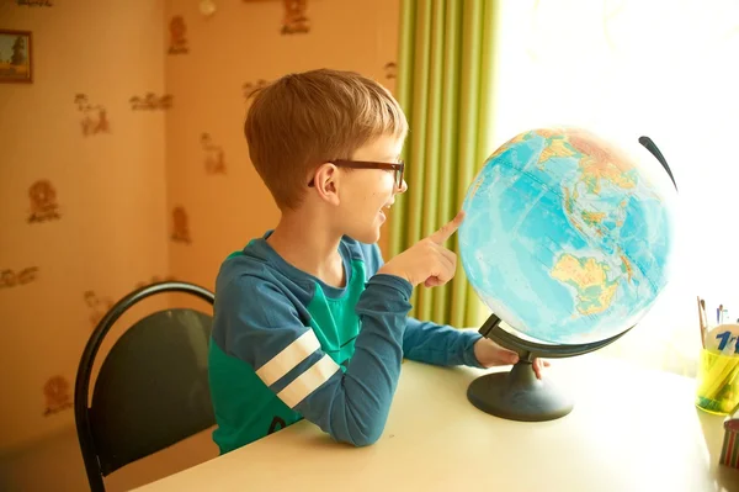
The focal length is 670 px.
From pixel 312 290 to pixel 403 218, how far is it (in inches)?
28.5

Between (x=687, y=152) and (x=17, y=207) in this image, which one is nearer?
(x=687, y=152)

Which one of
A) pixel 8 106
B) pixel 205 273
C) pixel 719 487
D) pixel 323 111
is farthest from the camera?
pixel 205 273

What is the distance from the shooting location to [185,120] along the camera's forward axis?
254 cm

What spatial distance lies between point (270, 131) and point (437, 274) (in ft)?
1.28

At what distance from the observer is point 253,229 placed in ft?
7.87

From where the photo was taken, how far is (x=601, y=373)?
131cm

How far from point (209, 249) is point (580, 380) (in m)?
1.67

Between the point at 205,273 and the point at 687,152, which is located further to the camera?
the point at 205,273

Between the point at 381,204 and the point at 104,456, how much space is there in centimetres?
69

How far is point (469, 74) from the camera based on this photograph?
1.64 m

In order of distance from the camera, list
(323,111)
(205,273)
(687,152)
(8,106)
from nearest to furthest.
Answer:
(323,111) → (687,152) → (8,106) → (205,273)

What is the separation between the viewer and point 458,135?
171 cm

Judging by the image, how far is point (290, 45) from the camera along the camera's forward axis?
215 cm

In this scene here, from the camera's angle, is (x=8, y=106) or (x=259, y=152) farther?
(x=8, y=106)

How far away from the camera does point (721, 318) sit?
1.20 m

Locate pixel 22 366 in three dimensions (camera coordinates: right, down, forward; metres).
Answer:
(-1.17, 0.41, 2.26)

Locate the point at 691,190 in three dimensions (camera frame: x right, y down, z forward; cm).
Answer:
(70, -12, 146)

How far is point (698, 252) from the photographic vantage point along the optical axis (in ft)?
4.85

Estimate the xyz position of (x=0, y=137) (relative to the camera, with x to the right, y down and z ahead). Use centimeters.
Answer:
(-118, -35, 214)

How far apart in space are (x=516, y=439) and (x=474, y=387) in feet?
0.52

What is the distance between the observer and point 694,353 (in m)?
1.50

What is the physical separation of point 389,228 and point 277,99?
0.74m
